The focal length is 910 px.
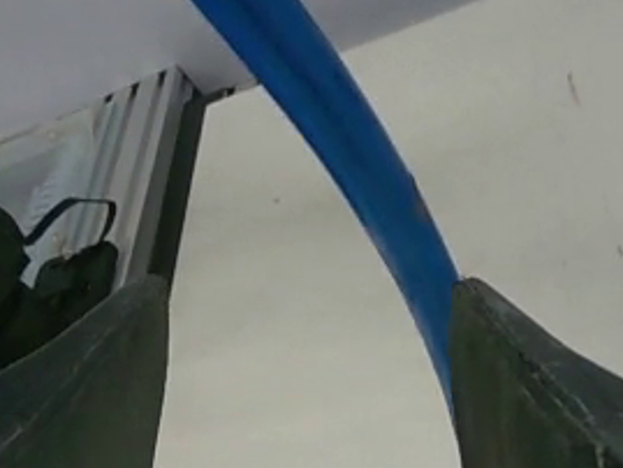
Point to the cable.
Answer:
(327,112)

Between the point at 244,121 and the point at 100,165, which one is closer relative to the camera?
the point at 244,121

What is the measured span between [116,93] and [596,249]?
0.502 metres

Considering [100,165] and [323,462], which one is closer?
[323,462]

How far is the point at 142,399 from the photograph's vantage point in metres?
0.123

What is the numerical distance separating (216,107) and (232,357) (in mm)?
257

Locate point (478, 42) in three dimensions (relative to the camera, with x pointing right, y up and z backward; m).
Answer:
(0.116, 0.133, -0.623)

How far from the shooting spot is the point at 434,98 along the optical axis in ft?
1.993

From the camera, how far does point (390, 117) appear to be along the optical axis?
618mm

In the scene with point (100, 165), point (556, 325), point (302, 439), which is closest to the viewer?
point (556, 325)

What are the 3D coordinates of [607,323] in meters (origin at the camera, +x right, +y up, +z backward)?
(0.143, -0.043, -0.441)

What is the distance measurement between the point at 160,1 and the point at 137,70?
0.081 m

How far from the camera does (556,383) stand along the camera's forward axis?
0.096 metres

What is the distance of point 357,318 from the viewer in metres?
0.519

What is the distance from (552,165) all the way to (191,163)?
31.1cm

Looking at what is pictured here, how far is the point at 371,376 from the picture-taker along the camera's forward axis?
0.490 meters

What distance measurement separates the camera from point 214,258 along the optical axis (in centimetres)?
61.4

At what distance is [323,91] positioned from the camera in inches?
4.64
